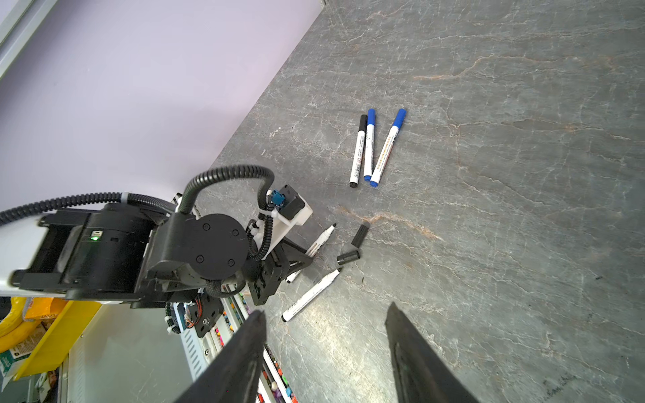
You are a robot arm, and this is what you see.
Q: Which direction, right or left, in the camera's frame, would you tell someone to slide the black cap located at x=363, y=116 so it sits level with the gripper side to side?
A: left
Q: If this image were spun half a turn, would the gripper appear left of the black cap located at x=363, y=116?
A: no
